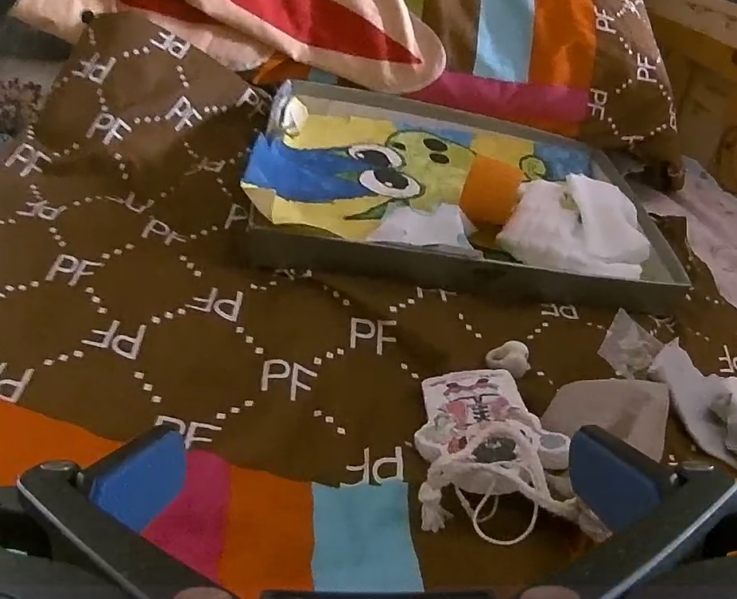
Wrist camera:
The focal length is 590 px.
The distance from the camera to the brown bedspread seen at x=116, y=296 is 13.6 inches.
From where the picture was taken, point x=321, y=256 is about 16.0 inches away.
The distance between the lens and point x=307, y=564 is 9.3 inches.
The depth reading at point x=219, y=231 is 16.9 inches.
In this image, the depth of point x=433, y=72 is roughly 23.2 inches.
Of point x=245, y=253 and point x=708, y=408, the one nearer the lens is point x=708, y=408.
